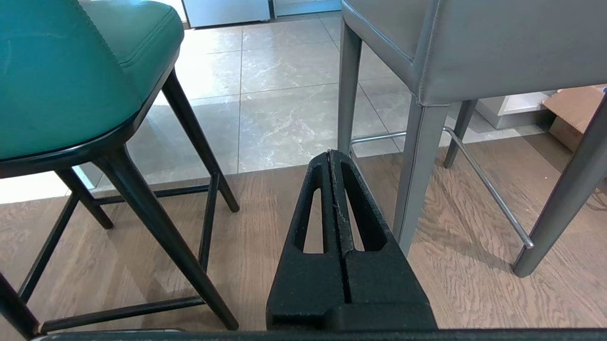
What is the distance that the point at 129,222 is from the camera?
0.971 meters

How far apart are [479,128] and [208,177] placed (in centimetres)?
107.4

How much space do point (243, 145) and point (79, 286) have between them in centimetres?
69.4

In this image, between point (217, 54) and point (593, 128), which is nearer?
point (593, 128)

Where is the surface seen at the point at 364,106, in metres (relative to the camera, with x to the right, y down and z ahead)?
(0.273, -0.307, 1.406)

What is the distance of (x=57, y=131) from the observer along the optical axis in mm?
325

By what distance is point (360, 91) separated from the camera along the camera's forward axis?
1511 millimetres

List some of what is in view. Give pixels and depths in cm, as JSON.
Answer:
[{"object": "teal stool", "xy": [71, 71], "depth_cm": 29.9}, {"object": "cardboard box", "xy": [574, 113], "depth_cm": 100.0}, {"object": "grey stool", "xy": [474, 43], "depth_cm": 34.9}]

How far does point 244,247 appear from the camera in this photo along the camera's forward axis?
889 mm

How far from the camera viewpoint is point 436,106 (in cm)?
40.5

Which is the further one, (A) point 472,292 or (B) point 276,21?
(B) point 276,21

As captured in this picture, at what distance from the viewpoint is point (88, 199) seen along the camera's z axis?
2.756 ft

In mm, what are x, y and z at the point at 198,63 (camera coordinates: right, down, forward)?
(-655, -680, 1873)

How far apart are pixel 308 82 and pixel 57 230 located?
1.232m

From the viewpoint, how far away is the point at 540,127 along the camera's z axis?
1192 mm

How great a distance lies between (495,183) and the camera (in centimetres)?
100.7

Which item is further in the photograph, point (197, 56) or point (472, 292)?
point (197, 56)

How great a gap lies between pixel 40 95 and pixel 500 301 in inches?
36.79
